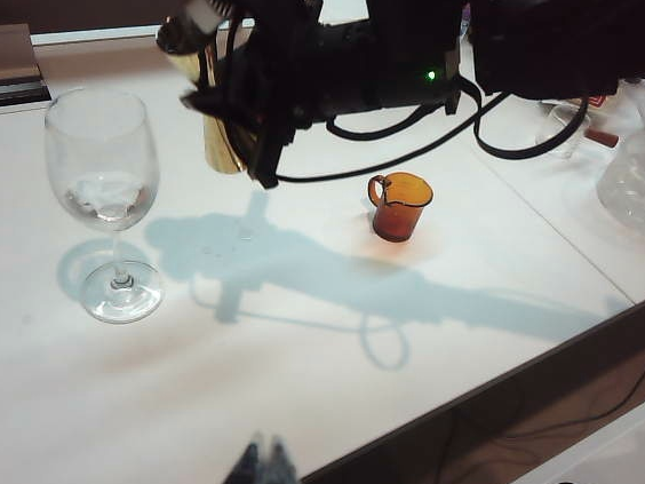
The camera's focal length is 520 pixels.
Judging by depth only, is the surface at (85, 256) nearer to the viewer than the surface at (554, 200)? Yes.
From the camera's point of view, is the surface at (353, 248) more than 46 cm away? Yes.
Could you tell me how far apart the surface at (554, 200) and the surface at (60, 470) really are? Roughly 66.0 cm.
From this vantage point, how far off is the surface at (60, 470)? Roughly 38.3 cm.
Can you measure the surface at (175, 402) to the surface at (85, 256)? Roughly 18.5 cm.
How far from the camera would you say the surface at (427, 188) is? Roughly 59.4 cm.
